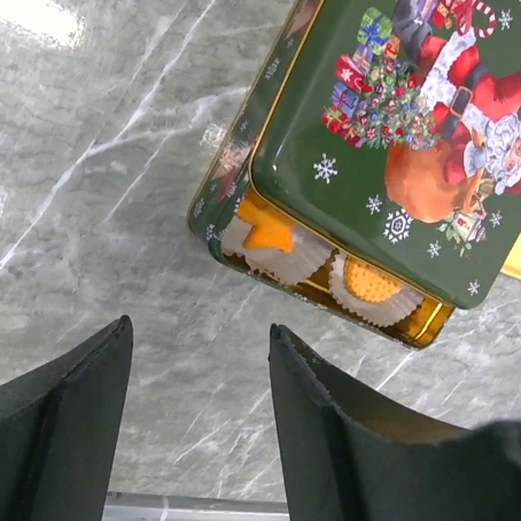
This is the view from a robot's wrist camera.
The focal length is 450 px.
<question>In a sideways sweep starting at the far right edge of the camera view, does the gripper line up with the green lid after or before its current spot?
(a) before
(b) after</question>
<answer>(a) before</answer>
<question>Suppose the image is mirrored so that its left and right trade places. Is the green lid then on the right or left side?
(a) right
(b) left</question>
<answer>(b) left</answer>
